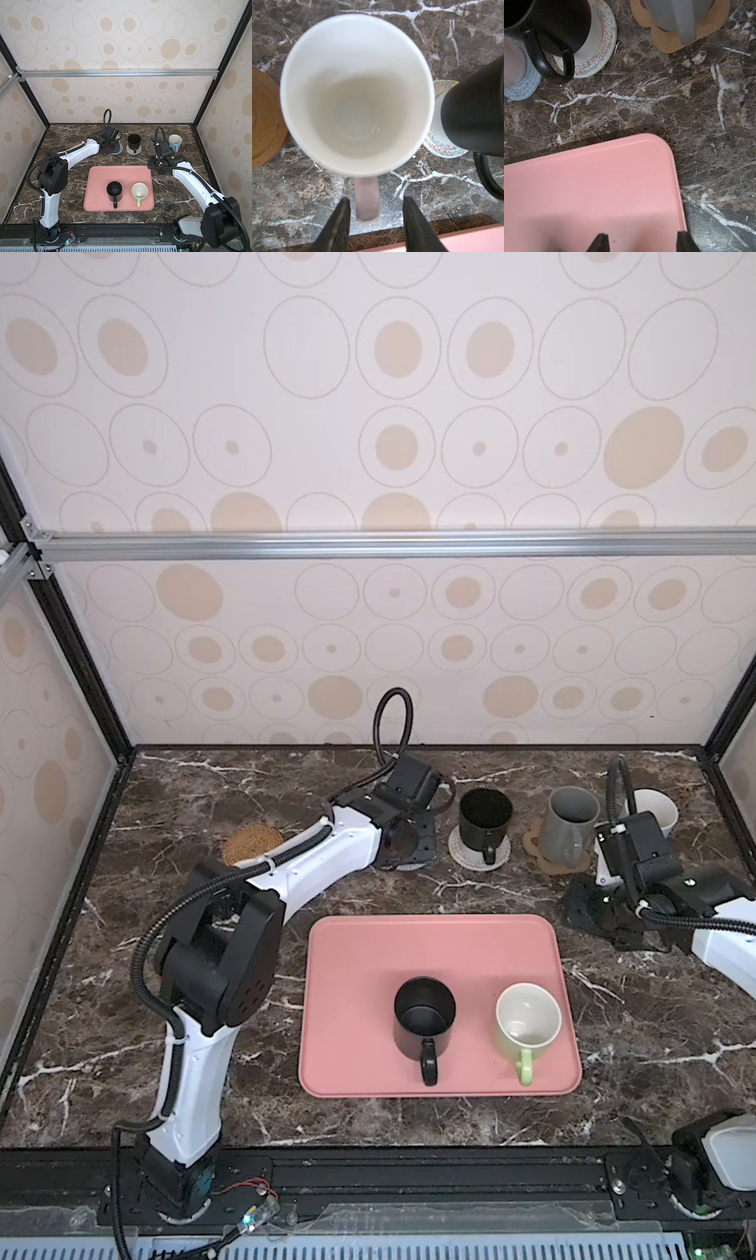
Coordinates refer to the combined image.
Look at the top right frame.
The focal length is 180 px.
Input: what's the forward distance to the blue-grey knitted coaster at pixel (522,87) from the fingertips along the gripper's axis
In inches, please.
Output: roughly 9.1 in
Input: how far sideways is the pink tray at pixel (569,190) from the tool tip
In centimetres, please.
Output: left by 10.8 cm
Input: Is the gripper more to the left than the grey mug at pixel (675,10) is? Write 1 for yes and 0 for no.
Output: 1
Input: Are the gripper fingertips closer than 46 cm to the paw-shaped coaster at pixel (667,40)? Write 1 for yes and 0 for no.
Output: 1
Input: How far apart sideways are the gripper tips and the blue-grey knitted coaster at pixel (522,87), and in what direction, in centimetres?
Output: left by 19.1 cm
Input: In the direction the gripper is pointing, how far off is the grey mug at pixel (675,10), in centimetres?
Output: roughly 8.3 cm
